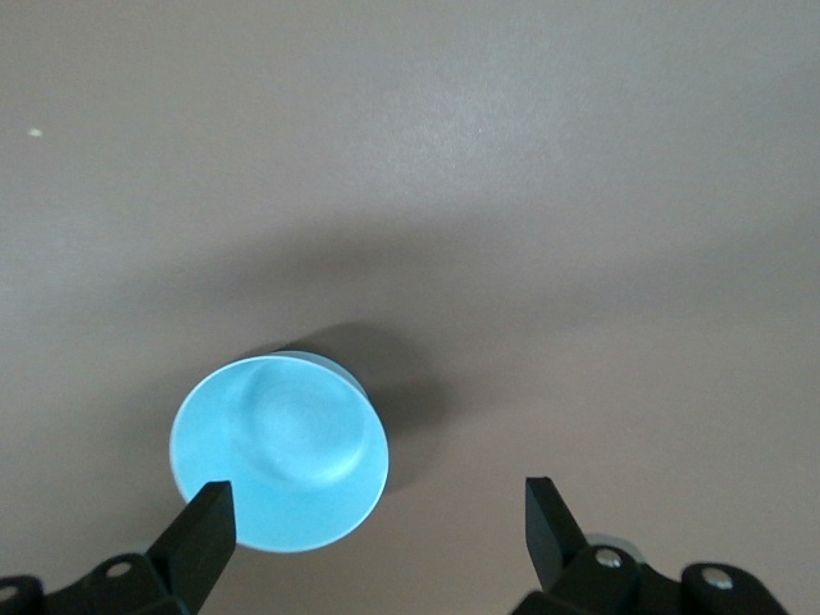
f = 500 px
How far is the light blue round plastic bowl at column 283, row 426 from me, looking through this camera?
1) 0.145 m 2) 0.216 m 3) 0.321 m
3
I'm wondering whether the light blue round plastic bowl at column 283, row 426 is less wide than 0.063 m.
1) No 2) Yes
1
